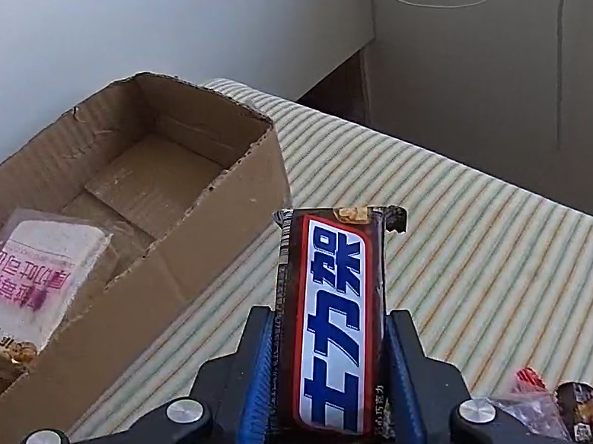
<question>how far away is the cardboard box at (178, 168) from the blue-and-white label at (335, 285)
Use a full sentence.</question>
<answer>The cardboard box at (178, 168) lies at a distance from the blue-and-white label at (335, 285) of about 25.5 cm.</answer>
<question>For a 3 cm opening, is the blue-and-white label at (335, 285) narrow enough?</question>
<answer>Yes</answer>
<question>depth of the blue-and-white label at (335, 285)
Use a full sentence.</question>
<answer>Measured from the camera, the blue-and-white label at (335, 285) is 11.3 cm away.</answer>
